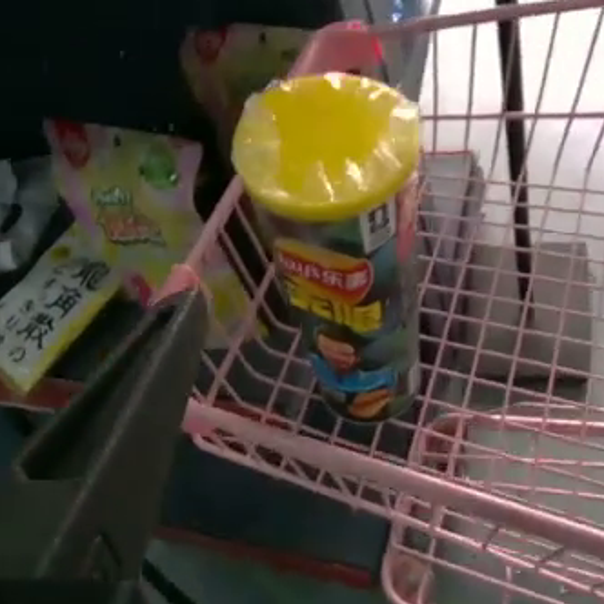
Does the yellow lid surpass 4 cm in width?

Yes

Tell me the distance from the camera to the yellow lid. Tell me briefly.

Roughly 21.4 cm from the viewpoint.

